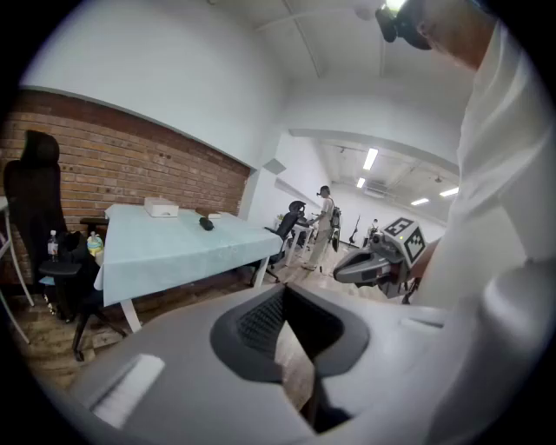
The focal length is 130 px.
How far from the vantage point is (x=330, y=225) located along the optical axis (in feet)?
7.579

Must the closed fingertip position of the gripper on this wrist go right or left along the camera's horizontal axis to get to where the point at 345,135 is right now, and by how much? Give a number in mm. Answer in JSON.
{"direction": "right", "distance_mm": 816}

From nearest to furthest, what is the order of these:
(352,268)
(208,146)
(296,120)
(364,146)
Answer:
(352,268) → (208,146) → (296,120) → (364,146)

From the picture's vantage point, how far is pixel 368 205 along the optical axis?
4.925m

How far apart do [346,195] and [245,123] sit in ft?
17.344

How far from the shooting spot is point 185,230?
2.253 ft

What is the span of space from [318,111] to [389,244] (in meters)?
1.970

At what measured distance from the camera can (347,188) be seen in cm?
531.5

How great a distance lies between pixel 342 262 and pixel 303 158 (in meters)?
3.034

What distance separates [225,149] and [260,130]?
615mm

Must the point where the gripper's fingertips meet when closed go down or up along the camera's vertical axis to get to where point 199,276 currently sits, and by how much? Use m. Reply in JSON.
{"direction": "down", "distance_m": 0.225}

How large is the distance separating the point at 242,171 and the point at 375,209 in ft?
18.147

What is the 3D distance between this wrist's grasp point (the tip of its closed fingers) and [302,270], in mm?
2363

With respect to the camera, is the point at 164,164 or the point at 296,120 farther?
the point at 296,120

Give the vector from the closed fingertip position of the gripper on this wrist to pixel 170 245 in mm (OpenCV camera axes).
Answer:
(-483, 54, 369)

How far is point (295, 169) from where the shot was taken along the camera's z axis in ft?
8.726

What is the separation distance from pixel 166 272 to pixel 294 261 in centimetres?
240.6

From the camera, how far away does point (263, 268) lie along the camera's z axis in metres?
1.302

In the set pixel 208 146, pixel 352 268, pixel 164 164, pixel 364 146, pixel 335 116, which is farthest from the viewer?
pixel 364 146

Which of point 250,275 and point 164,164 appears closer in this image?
point 164,164

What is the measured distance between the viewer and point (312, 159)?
10.766 ft

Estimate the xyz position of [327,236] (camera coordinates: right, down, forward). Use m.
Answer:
(0.917, 0.295, 2.379)

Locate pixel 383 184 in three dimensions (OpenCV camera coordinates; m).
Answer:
(4.342, -1.514, 4.473)

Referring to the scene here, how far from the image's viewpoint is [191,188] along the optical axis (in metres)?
1.177

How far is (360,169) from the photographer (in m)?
4.216

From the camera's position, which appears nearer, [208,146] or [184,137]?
[184,137]

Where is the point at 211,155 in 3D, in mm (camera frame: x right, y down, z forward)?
(-717, -710, 1232)
